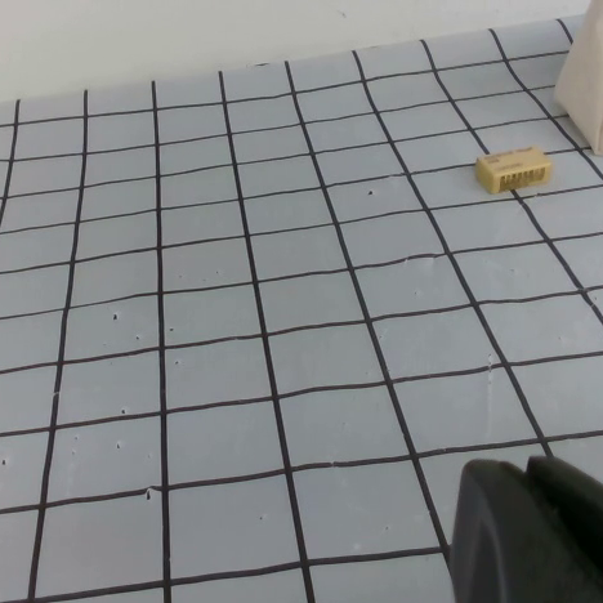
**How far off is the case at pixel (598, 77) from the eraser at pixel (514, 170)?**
about 6.9 centimetres

